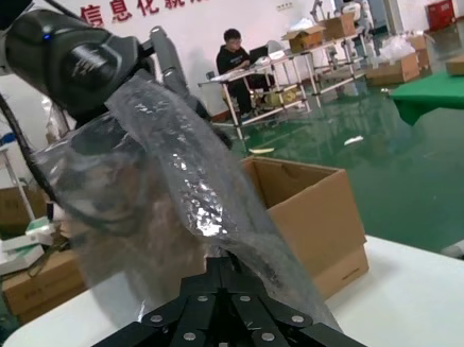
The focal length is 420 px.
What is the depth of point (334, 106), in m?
4.69
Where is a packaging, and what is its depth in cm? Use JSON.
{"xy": [309, 202], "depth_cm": 57.7}
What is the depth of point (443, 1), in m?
6.71
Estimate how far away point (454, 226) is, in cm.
190.4
